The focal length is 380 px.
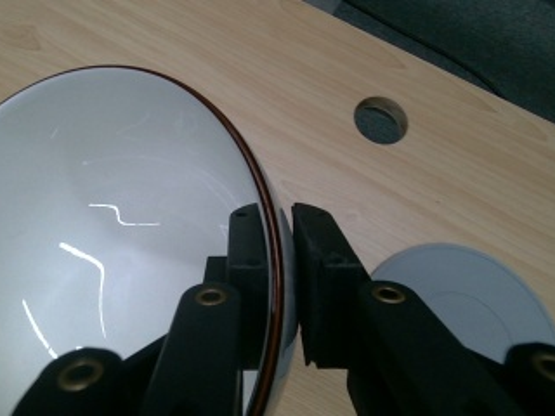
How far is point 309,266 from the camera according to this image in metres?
0.08

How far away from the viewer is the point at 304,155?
1.046ft

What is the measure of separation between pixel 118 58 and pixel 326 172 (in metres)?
0.21

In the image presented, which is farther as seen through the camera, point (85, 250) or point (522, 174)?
point (522, 174)

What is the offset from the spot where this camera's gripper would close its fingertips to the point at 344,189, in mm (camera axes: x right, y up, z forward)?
(54, 21, 201)

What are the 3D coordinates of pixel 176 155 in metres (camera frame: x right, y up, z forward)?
(-0.044, 0.023, 0.159)

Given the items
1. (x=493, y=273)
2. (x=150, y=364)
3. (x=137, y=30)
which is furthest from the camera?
(x=137, y=30)

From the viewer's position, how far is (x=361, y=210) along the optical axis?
12.23 inches

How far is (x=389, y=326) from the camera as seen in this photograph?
0.06 m

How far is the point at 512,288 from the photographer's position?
0.997 ft

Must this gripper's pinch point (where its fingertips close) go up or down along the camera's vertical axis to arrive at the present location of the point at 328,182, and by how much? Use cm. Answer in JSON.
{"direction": "up", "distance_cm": 2.7}

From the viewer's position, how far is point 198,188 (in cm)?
16.3

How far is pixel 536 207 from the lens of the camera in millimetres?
336

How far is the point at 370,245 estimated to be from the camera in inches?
11.91

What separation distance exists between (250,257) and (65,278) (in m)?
0.14

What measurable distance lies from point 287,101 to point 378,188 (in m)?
0.11

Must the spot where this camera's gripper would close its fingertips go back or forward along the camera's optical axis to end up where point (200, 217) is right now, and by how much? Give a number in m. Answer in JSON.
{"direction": "forward", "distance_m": 0.055}

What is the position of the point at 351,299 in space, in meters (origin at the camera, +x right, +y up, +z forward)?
(0.014, -0.018, 0.076)

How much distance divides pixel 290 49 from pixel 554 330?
0.31 meters

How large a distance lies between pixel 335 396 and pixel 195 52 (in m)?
0.30

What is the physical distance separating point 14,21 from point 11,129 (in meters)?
0.25

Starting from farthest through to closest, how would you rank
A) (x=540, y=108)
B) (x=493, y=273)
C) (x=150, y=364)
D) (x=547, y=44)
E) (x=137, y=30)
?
(x=547, y=44)
(x=540, y=108)
(x=137, y=30)
(x=493, y=273)
(x=150, y=364)

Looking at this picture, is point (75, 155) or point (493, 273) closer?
point (75, 155)

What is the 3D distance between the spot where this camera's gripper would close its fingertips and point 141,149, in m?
0.08

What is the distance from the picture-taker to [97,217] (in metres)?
0.17

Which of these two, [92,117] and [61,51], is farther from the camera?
[61,51]

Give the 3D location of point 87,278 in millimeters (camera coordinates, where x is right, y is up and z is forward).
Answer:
(-92, -34, 175)
